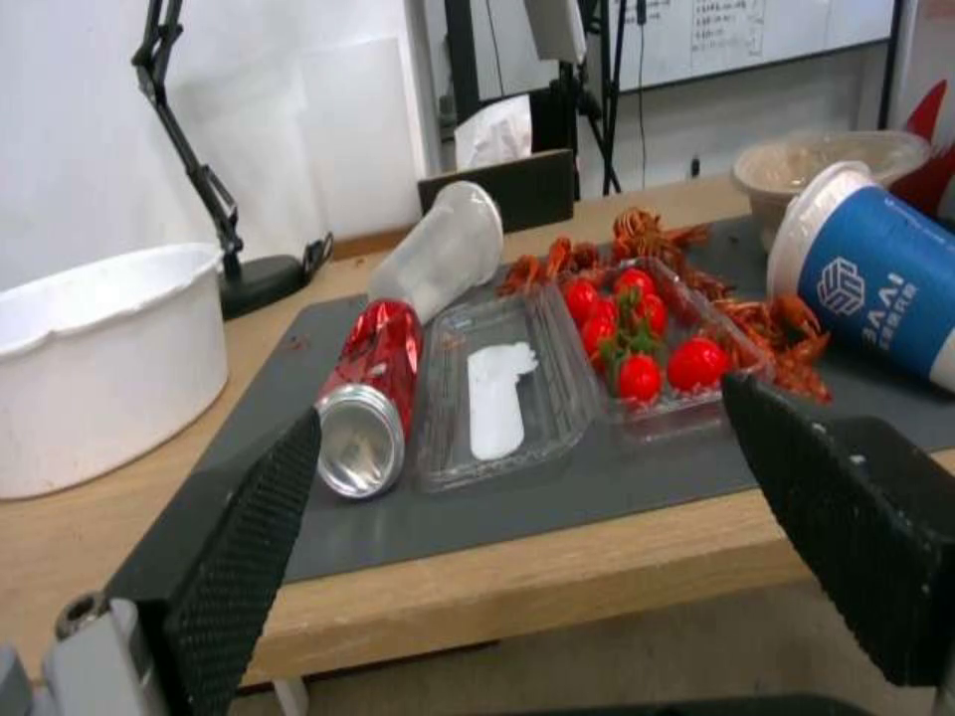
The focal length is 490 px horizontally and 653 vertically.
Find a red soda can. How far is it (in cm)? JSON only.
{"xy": [373, 394], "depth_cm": 26.8}
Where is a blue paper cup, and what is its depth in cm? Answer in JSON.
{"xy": [876, 283], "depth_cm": 28.8}
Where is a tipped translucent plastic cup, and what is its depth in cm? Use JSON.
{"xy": [444, 248], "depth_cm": 49.3}
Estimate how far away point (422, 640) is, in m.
0.22
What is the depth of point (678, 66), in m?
2.49
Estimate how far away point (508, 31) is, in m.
2.67
